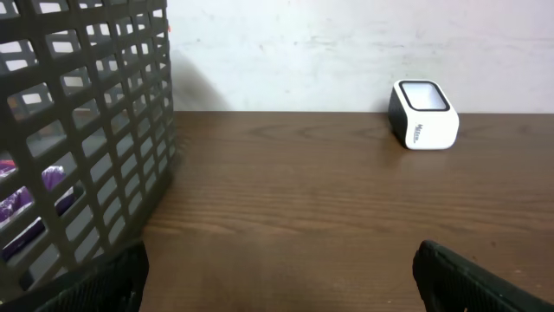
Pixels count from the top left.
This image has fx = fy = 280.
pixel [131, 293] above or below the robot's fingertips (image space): below
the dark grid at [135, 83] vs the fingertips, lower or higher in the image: higher
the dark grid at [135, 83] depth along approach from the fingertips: 7.6 in
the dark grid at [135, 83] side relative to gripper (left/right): left
